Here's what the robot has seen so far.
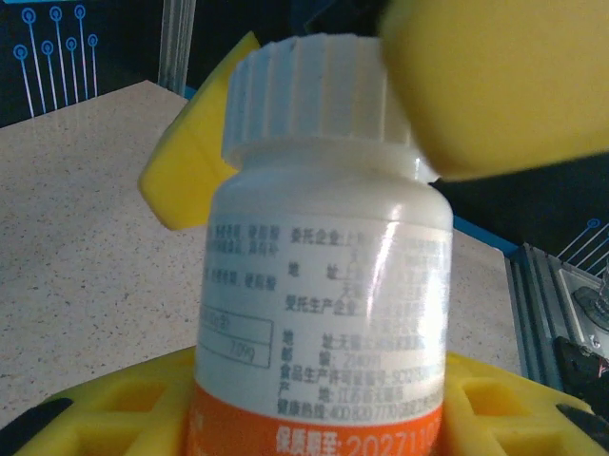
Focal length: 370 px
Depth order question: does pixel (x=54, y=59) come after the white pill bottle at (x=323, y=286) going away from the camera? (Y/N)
Y
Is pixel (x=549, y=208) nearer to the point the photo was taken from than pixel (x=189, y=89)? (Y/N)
Y
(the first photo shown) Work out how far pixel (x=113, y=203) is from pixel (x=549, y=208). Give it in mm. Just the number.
659
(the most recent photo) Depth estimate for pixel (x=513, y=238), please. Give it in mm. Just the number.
663
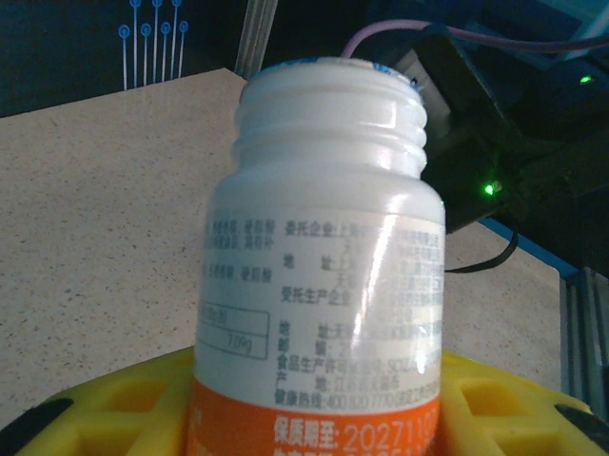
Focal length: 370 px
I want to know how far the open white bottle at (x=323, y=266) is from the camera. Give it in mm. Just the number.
53
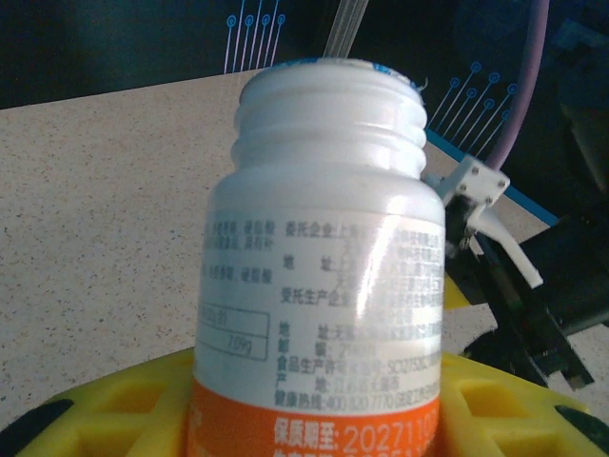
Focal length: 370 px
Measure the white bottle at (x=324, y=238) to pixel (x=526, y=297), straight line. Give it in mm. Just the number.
167
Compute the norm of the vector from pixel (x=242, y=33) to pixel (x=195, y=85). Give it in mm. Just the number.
122
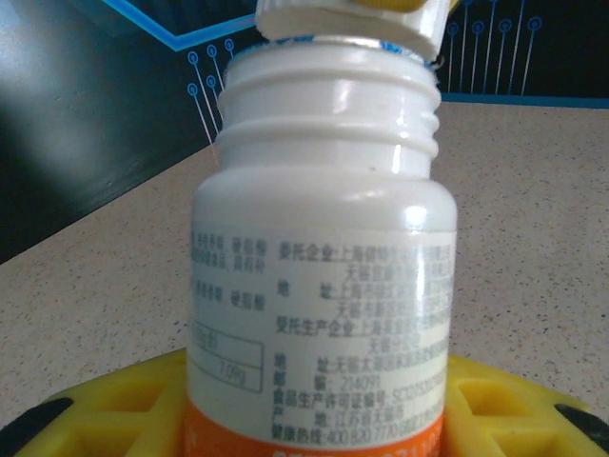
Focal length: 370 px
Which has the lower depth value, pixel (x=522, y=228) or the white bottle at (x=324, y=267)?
white bottle at (x=324, y=267)
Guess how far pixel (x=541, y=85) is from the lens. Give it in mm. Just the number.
534
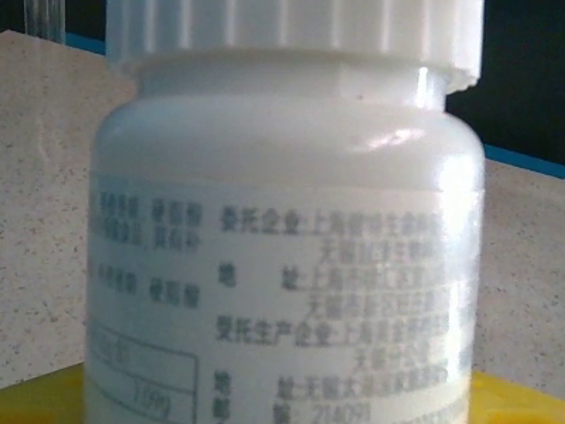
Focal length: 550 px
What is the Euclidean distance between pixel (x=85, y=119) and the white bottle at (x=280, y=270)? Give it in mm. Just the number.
515
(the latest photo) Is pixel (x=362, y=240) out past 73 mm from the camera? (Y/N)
N
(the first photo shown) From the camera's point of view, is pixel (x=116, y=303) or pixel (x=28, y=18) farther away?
pixel (x=28, y=18)
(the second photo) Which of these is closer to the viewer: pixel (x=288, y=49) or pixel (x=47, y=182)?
pixel (x=47, y=182)
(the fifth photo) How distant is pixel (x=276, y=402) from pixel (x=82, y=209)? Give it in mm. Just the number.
386
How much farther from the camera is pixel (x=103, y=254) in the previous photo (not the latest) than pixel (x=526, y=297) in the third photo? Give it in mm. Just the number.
200
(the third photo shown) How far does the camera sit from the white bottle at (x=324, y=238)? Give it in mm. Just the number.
54
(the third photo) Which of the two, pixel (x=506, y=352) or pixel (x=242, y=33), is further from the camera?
pixel (x=242, y=33)
